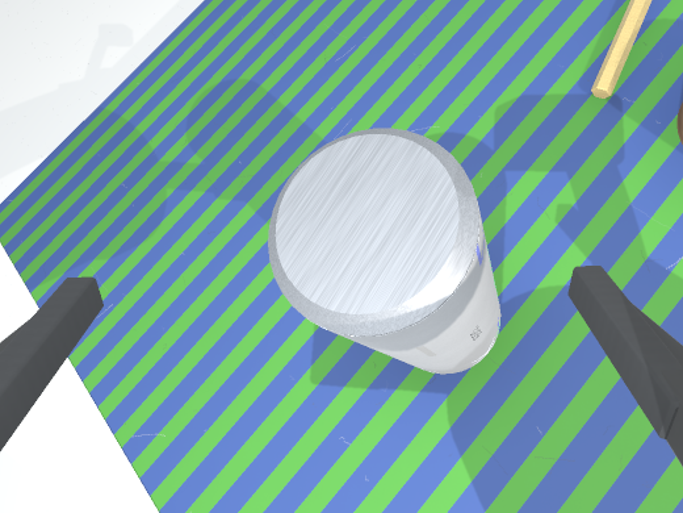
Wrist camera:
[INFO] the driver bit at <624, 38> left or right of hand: Right
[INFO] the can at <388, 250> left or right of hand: Right
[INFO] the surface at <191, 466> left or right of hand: Left
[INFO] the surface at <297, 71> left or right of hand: Left
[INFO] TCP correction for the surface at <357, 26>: Right 8 mm; up 19 mm
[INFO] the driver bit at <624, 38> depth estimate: 252 mm
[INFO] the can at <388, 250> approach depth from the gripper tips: 12 mm
